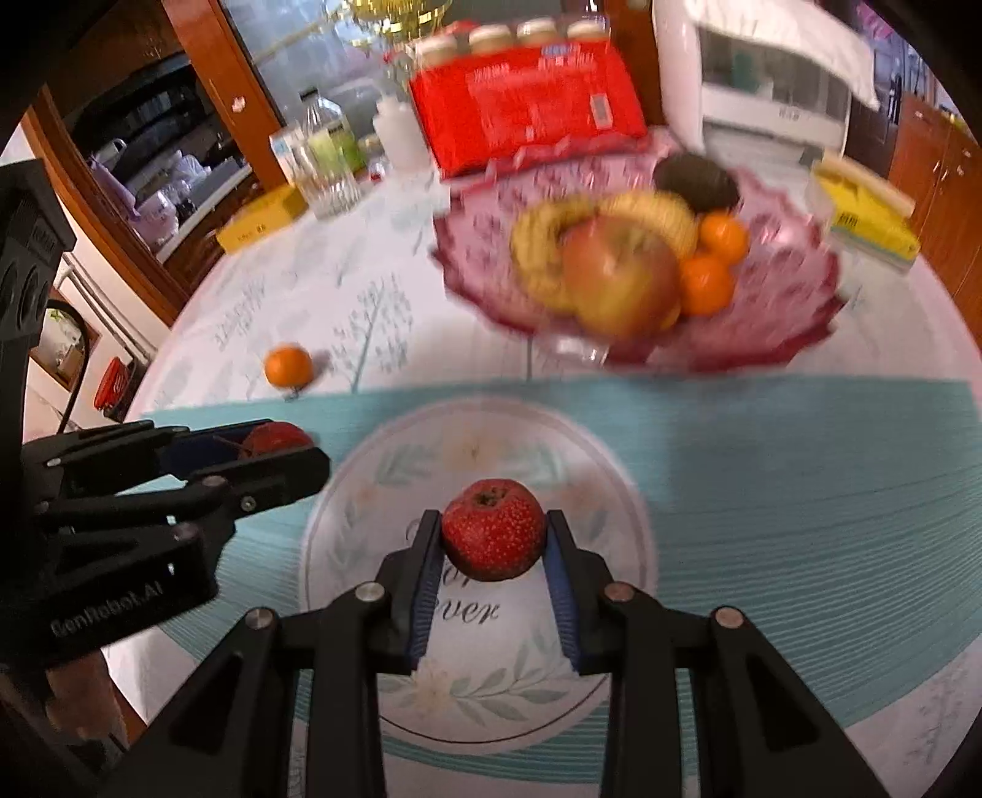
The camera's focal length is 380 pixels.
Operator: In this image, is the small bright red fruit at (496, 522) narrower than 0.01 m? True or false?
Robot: False
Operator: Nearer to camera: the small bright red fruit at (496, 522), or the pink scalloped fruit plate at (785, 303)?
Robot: small bright red fruit
